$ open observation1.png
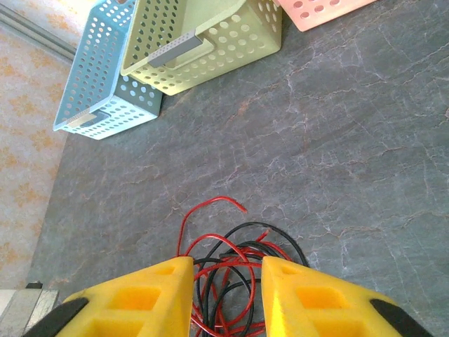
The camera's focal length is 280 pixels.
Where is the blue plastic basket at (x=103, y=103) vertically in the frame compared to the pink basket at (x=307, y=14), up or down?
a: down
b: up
a
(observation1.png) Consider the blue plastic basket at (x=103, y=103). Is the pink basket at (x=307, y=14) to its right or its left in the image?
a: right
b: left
a
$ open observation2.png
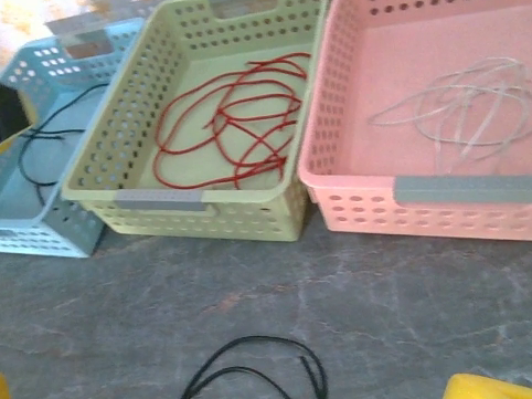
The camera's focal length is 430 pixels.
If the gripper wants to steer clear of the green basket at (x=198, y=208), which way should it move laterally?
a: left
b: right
b
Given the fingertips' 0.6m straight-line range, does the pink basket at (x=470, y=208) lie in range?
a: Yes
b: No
a
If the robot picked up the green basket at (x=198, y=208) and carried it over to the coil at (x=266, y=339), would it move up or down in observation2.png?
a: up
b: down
b
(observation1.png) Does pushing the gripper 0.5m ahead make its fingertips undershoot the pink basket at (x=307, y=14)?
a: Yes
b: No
b
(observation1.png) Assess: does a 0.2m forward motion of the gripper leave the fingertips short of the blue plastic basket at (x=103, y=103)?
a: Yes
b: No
a
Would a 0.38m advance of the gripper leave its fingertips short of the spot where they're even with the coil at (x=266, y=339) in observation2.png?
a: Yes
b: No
b
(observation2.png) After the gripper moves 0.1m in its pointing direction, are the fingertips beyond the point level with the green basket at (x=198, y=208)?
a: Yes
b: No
b
